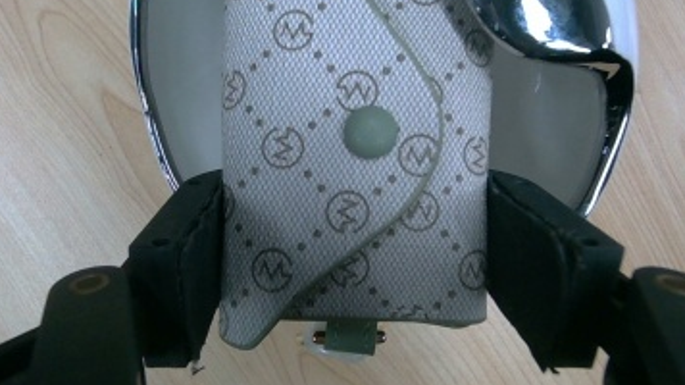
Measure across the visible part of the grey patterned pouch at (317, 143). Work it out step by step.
Real span ≈ 5.4 cm
Edge pixels: (223, 142), (486, 146)
Apparent span = √((486 − 223)² + (146 − 142)²) = 263 px
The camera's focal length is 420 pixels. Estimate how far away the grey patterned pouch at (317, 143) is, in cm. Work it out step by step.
Distance = focal length × real span ÷ apparent span = 420 × 5.4 ÷ 263 = 8.6 cm
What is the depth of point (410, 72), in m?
0.082
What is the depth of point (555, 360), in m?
0.070
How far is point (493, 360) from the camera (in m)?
0.214
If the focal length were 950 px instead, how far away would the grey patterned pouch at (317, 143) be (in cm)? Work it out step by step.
Distance = focal length × real span ÷ apparent span = 950 × 5.4 ÷ 263 = 19.5 cm
